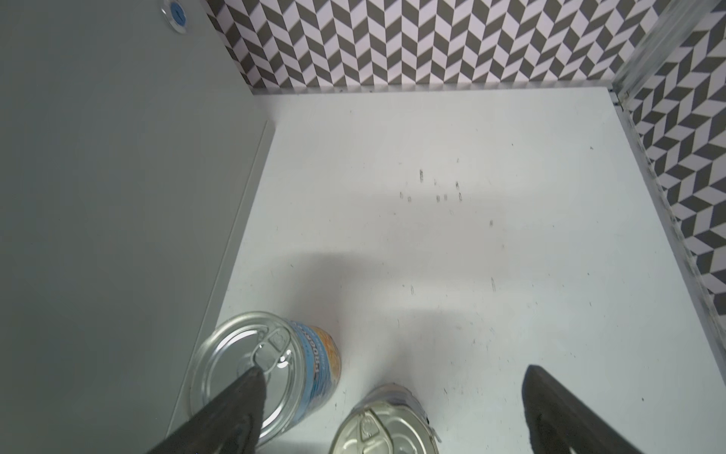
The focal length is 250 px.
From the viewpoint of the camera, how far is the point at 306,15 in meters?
0.367

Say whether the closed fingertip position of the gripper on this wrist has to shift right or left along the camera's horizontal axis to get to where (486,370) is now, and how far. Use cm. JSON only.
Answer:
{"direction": "right", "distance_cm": 10.3}

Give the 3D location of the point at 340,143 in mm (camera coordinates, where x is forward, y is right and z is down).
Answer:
(398, -81, -146)

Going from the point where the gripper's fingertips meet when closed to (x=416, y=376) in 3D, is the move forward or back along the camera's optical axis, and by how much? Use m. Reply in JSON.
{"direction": "forward", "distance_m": 0.180}

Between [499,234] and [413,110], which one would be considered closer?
[499,234]

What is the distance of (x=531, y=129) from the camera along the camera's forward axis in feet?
1.295

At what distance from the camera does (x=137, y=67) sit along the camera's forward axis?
0.209 m

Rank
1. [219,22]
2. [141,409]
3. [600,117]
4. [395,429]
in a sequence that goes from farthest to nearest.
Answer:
[600,117], [219,22], [141,409], [395,429]

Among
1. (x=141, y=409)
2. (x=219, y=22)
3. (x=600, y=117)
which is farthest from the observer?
(x=600, y=117)

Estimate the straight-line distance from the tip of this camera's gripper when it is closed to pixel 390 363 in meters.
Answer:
0.200

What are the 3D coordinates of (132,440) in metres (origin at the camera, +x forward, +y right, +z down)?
(0.212, -0.220, 0.156)

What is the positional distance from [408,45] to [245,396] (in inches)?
18.64

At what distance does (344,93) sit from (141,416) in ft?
1.518

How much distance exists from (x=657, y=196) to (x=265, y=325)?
0.554 metres

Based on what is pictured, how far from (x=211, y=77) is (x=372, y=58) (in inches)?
9.61

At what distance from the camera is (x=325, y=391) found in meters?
0.229

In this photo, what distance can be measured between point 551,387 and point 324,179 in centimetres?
35.3

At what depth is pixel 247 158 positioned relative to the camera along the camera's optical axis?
0.350 m

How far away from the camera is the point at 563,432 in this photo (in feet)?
0.231

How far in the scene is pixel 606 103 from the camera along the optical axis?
16.25 inches

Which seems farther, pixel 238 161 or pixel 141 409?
pixel 238 161

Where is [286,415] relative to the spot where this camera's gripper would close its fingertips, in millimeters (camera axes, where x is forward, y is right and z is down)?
(79, -72, 61)

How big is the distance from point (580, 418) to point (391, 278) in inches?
9.88

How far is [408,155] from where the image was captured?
0.384 metres

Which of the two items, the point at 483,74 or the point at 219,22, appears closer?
the point at 219,22

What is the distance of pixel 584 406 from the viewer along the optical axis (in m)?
0.072

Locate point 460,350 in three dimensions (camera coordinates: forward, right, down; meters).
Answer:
(0.283, 0.076, 0.113)
